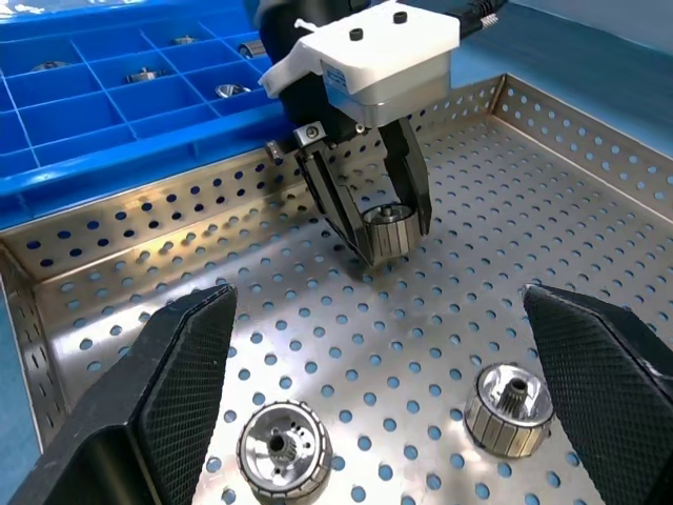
- How much distance lies between the surface at column 170, row 166 and the surface at column 439, row 41, point to point?
- 15.9 centimetres.
- How much distance lies between the surface at column 413, row 275 and the surface at column 293, row 201, point to point?
- 9.7 centimetres.
- How much distance lies between the surface at column 372, row 257 and the surface at column 663, row 55, point to point?
- 53.4 centimetres.
- What's the depth to the surface at column 439, row 41?
- 14.2 centimetres.
- At what distance from the camera does the surface at column 372, row 257 appear?
- 23.5 centimetres.
- What's the z-distance of the surface at column 663, row 55 from the camera?
- 50.4 centimetres.
- Which would the camera see as farther away: the surface at column 261, row 371 or the surface at column 413, row 275?
- The surface at column 413, row 275.
